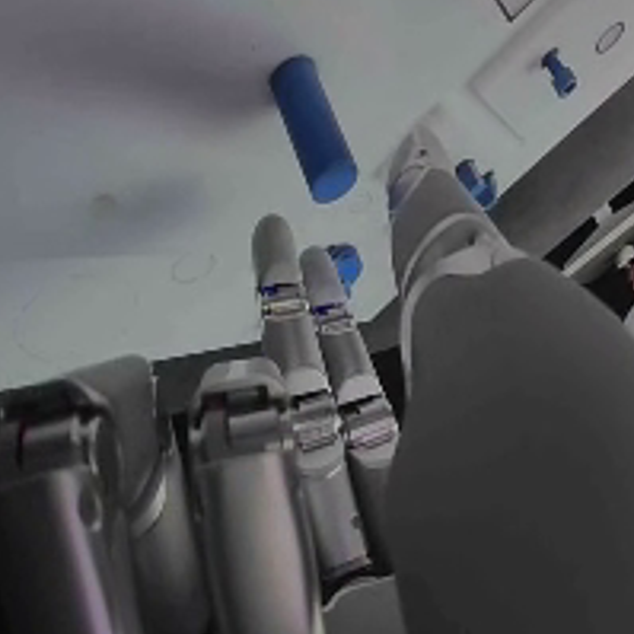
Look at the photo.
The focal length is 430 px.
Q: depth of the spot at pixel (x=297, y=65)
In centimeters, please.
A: 13.2 cm
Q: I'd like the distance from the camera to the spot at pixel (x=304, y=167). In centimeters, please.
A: 12.7 cm
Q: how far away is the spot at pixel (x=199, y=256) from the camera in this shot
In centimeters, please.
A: 20.6 cm
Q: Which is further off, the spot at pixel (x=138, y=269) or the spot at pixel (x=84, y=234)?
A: the spot at pixel (x=138, y=269)
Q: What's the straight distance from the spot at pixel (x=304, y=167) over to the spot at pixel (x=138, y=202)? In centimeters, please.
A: 6.9 cm
